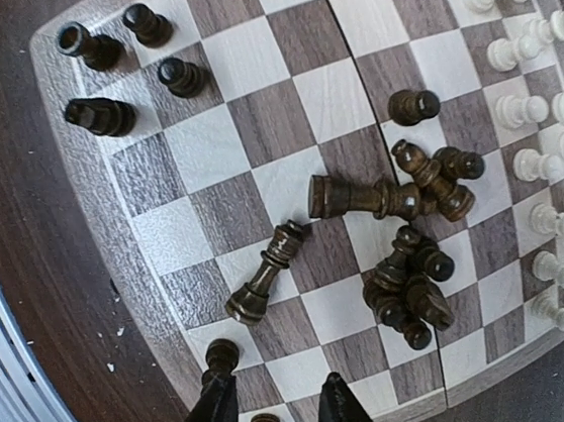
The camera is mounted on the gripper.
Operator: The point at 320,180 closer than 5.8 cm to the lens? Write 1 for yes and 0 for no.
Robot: 0
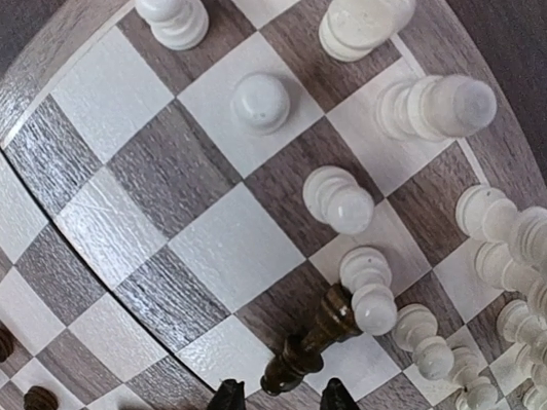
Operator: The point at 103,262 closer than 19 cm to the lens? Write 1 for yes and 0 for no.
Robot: 1
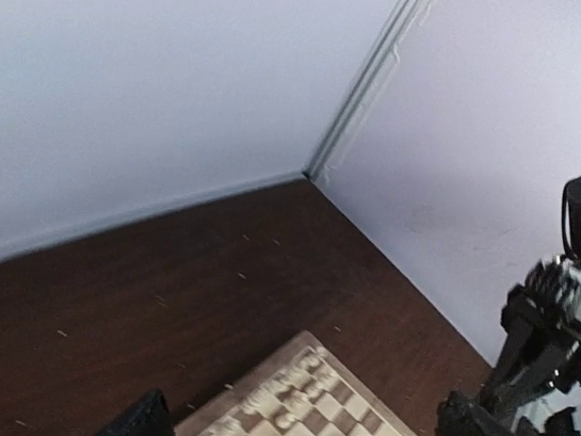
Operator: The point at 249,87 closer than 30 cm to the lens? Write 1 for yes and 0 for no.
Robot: 0
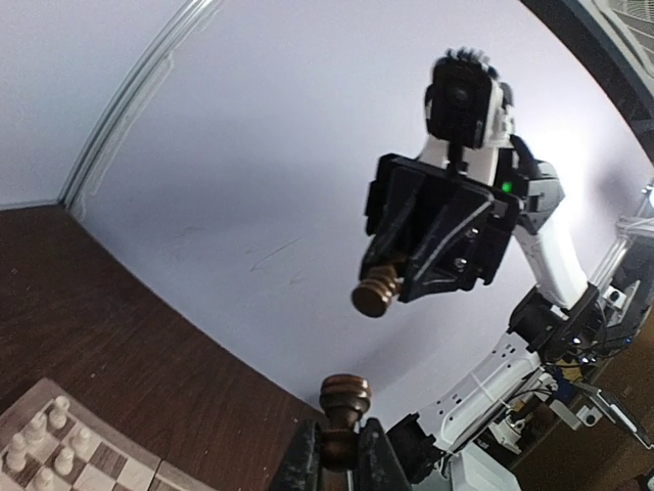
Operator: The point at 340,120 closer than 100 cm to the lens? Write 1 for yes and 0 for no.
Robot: 1
